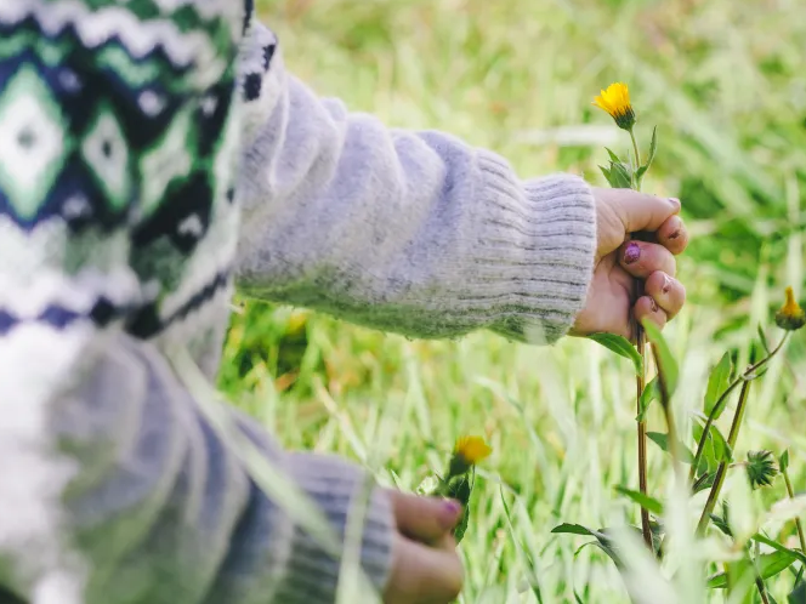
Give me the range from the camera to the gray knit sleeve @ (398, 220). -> 736 mm.
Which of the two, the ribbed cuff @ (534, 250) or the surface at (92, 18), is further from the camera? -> The ribbed cuff @ (534, 250).
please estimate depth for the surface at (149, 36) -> 598 mm.
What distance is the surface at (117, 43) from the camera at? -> 594 mm.
